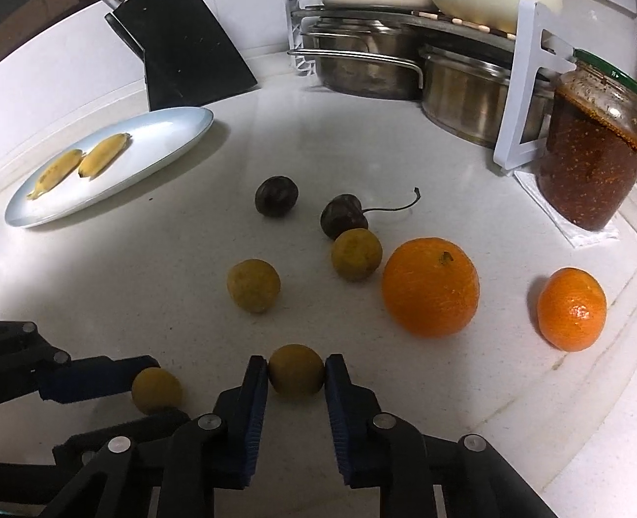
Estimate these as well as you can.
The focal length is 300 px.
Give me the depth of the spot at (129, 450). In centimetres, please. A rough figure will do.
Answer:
The camera sees the spot at (129, 450) at a depth of 6 cm.
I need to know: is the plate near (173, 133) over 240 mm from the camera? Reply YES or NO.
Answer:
YES
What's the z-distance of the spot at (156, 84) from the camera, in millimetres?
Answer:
The distance between the lens and the spot at (156, 84) is 336 mm.
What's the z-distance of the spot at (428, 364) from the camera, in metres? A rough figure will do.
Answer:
The z-distance from the camera to the spot at (428, 364) is 0.13 m.
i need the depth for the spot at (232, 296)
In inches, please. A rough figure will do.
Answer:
The spot at (232, 296) has a depth from the camera of 6 in.
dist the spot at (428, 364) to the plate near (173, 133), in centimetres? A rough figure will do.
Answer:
The spot at (428, 364) and the plate near (173, 133) are 36 cm apart.
